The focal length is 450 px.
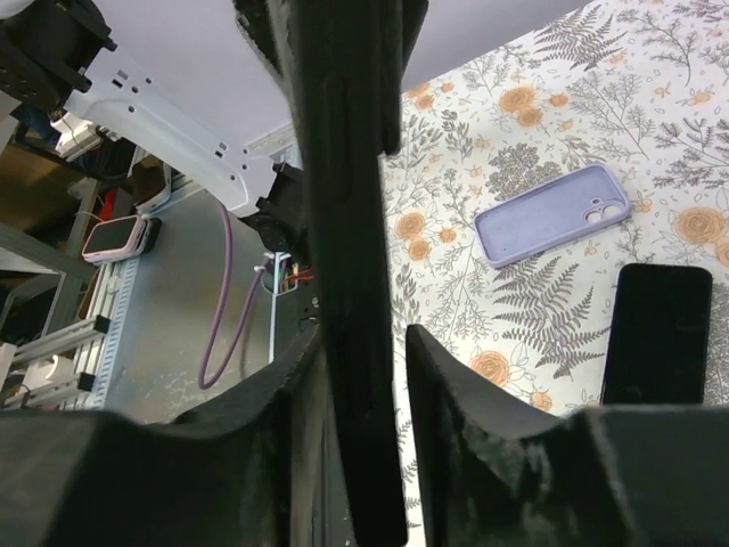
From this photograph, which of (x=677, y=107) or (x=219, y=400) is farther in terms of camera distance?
(x=677, y=107)

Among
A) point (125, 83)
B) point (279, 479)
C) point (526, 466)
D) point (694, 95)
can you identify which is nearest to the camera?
point (526, 466)

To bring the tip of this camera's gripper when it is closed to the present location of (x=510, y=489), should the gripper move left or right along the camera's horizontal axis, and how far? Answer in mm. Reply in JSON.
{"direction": "right", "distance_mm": 19}

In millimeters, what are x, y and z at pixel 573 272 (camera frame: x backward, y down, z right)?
(-448, -5, 206)

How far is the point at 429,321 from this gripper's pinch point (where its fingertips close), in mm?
360

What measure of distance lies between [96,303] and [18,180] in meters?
2.615

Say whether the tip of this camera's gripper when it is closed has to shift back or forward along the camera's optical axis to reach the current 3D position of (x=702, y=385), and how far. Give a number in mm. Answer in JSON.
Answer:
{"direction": "forward", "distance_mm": 201}

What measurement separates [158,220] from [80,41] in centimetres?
53.4

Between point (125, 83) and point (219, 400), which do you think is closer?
point (219, 400)

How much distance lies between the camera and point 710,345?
36.6 cm

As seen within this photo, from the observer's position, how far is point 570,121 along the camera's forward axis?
53.0cm

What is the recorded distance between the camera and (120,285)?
84.9cm

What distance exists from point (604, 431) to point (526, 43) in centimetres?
71.2

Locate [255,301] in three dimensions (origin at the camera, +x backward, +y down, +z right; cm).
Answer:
(-64.8, 3.3, -16.4)

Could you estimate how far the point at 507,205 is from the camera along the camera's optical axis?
514 mm

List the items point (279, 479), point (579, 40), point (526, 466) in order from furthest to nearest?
point (579, 40) → point (279, 479) → point (526, 466)

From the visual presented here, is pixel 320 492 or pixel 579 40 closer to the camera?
pixel 320 492

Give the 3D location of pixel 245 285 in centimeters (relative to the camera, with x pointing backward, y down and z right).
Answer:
(-67.3, 1.1, -18.6)

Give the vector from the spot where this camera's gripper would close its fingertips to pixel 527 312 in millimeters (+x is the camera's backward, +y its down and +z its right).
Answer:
(-303, 16, 163)

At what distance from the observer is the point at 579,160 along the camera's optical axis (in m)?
0.502

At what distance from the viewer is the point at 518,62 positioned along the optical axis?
0.615 metres

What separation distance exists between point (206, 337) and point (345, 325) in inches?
25.09

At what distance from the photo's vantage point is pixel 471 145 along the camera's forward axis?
0.589 m

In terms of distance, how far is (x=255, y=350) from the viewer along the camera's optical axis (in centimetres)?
60.5

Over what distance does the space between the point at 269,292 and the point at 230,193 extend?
0.201 metres

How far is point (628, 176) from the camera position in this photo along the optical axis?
465mm

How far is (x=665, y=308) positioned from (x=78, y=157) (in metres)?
1.627
